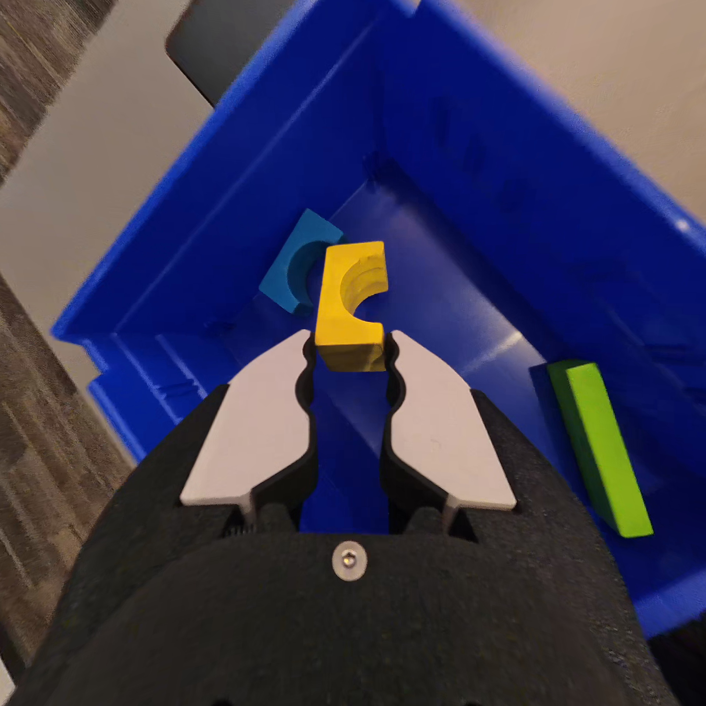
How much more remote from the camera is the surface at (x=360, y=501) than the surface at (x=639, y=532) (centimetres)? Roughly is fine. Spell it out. seven centimetres
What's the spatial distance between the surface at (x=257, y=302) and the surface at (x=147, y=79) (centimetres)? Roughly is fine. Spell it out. twenty-one centimetres
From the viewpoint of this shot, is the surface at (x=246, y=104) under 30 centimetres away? yes
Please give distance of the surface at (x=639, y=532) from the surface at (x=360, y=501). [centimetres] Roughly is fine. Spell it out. sixteen centimetres
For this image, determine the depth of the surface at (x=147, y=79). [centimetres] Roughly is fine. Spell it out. twenty-five centimetres
